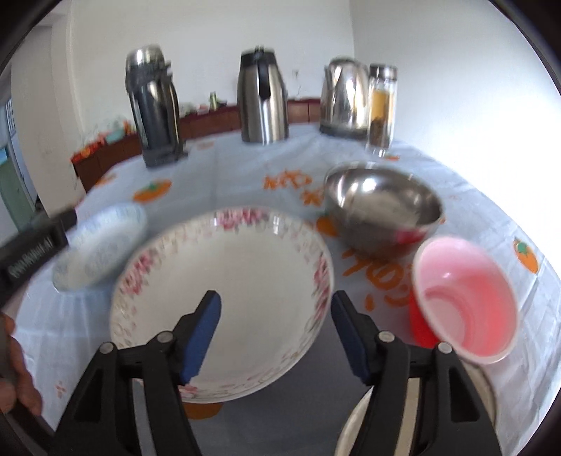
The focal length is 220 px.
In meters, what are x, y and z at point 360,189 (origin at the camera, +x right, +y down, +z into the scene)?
(0.097, -0.057, 0.225)

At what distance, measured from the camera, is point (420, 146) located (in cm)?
148.2

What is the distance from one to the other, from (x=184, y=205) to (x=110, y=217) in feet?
0.433

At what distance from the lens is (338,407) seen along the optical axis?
4.12 inches

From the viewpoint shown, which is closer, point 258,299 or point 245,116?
point 258,299

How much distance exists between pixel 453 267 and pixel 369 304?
8.8 centimetres

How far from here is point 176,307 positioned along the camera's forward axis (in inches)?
6.49

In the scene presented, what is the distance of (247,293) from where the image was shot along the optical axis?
0.566ft

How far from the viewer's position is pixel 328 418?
10.0cm

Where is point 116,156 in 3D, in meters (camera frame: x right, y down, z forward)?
(-1.738, -0.913, 1.759)

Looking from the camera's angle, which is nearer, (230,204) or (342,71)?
(230,204)

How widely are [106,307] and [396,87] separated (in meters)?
0.633

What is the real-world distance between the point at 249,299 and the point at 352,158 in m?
0.376

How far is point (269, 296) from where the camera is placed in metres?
0.166

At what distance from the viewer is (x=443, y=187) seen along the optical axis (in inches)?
12.33

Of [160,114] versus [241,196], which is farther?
[160,114]

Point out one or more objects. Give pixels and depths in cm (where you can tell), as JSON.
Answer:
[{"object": "pink bowl", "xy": [462, 298]}, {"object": "pink-flowered plate", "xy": [224, 301]}, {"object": "steel bowl", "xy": [382, 207], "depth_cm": 21.1}]

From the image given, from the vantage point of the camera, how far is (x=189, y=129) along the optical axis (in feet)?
6.022
